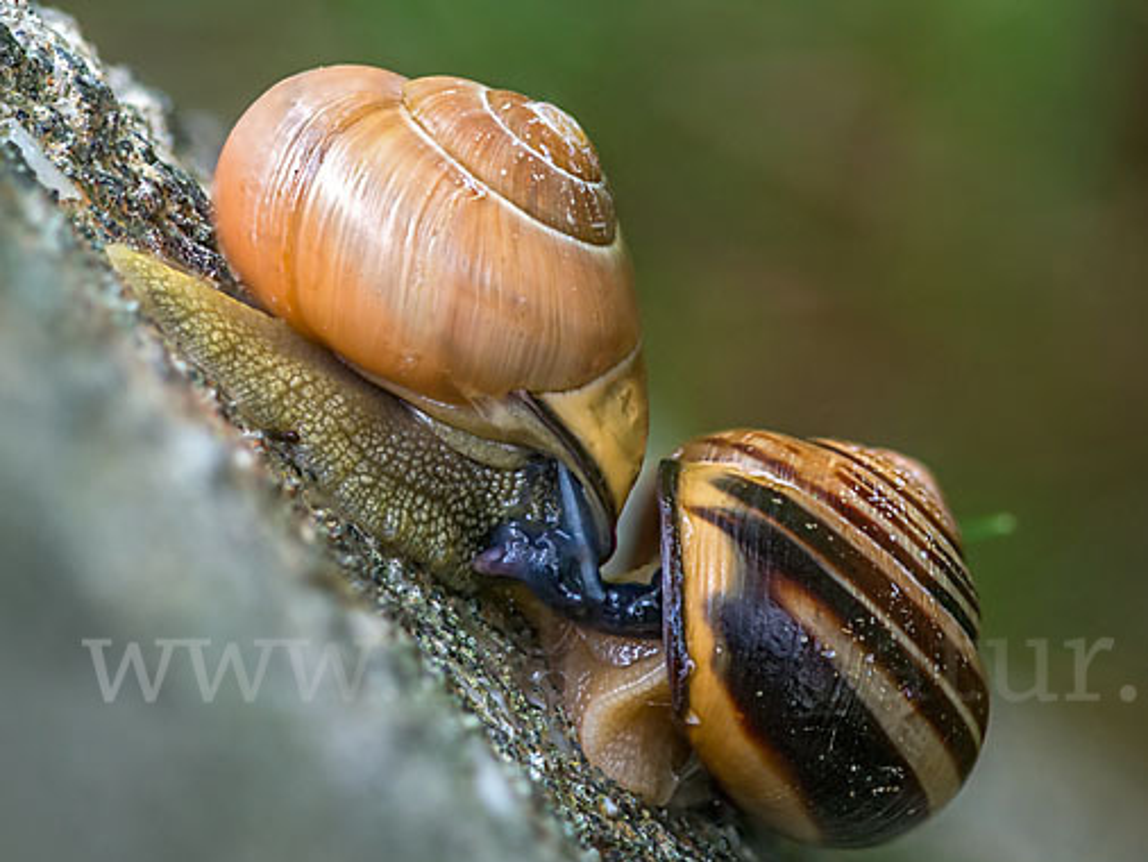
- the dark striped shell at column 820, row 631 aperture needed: 0.02 m.
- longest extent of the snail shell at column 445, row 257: 0.02 m.
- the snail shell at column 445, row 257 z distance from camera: 0.07 m.
